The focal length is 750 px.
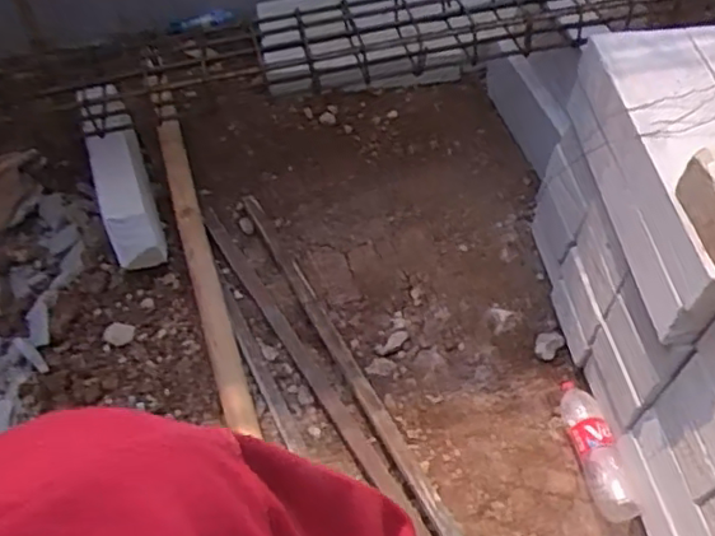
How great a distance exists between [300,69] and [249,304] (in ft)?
1.874

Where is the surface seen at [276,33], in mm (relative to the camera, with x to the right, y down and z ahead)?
(-187, -541, 1728)

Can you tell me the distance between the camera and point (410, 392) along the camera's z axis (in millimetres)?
1690

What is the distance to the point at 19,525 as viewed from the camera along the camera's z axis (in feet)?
0.690

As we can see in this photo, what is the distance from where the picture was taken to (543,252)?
1865 mm

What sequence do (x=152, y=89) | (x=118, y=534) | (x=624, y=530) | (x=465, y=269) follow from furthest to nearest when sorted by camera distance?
(x=465, y=269) → (x=152, y=89) → (x=624, y=530) → (x=118, y=534)

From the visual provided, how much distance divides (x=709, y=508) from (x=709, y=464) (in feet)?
0.301

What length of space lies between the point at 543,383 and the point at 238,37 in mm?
1068

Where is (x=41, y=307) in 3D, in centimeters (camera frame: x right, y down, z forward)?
(-76.8, 9.6, 181.7)

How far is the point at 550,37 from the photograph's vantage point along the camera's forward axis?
5.821 ft

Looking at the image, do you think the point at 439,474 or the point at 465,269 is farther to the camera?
the point at 465,269

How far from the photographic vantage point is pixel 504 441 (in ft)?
5.360

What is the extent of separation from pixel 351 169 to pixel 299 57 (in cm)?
39.2

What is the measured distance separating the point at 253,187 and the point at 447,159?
559 mm

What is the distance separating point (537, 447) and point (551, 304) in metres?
0.359

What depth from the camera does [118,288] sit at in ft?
5.921

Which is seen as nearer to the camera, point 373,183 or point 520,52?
point 520,52

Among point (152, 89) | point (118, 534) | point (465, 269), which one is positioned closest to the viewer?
point (118, 534)

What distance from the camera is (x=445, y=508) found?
1476mm

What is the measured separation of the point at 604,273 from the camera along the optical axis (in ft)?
4.952

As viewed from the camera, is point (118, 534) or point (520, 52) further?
point (520, 52)

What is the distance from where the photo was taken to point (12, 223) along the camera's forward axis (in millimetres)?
1933

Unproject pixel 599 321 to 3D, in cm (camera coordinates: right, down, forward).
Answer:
(51.7, 11.4, 159.1)
